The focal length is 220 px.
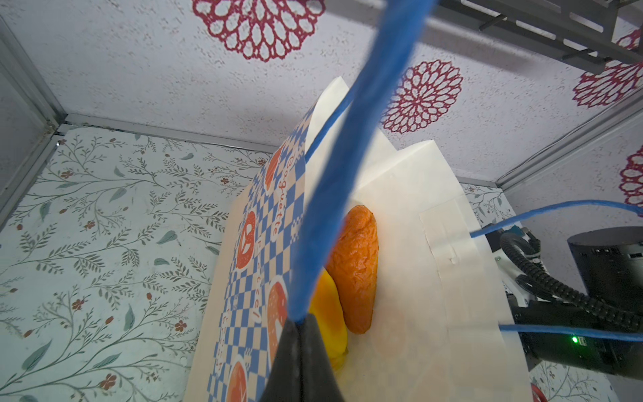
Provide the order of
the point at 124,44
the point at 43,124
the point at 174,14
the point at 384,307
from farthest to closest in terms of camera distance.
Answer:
1. the point at 43,124
2. the point at 124,44
3. the point at 174,14
4. the point at 384,307

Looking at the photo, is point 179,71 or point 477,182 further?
point 477,182

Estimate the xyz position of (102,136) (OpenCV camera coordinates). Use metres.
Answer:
(-0.395, -0.116, 0.443)

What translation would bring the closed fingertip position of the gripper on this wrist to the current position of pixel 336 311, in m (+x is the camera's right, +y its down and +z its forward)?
(0.038, 0.070, 0.165)

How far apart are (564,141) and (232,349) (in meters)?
0.901

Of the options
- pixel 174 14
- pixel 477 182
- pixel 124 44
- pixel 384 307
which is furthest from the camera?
pixel 477 182

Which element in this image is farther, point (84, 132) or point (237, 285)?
point (84, 132)

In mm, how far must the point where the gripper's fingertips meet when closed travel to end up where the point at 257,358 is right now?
42

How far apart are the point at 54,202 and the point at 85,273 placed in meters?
0.136

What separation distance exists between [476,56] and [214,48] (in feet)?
1.569

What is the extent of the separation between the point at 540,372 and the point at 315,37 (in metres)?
0.714

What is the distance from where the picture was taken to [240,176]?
1.557 feet

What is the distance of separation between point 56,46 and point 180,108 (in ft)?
0.624

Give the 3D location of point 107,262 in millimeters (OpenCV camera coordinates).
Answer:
(-297, 89, 341)

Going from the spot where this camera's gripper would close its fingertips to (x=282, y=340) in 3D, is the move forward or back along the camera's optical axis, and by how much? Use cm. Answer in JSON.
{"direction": "back", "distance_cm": 1.8}

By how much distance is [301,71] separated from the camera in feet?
1.399

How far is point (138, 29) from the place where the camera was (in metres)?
0.357

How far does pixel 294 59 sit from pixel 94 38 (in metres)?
0.325

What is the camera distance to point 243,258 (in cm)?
17.4

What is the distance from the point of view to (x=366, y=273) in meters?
0.262

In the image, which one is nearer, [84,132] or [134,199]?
[134,199]

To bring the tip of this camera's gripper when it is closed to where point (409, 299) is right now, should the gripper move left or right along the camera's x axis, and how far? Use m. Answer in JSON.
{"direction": "right", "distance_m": 0.115}

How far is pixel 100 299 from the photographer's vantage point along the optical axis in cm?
31.6

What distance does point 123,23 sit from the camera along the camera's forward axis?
350mm

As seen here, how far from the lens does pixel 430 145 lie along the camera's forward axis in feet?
0.812

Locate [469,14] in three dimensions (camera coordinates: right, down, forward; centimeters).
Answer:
(20.2, -20.9, 27.3)

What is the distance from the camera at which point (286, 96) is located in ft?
1.525
